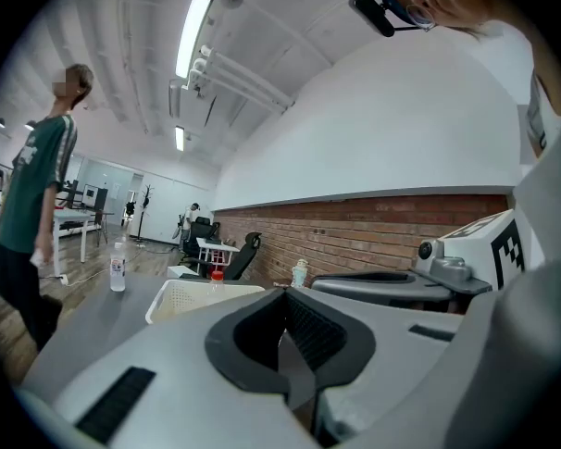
Is pixel (246, 230) or is pixel (355, 130) the farther one from the camera?
pixel (246, 230)
How far does pixel (236, 95) lie from the point of view of this shot?
roughly 1.86 m
From where this photo was taken, how far away is pixel (206, 165)?
roughly 4.53 m
How far does pixel (349, 236) lie from the point of view of this shot?
roughly 0.84 m
distance from camera to pixel (161, 180)?
roughly 3.65 m
Depth estimate for pixel (216, 240), please.
roughly 2.27 m
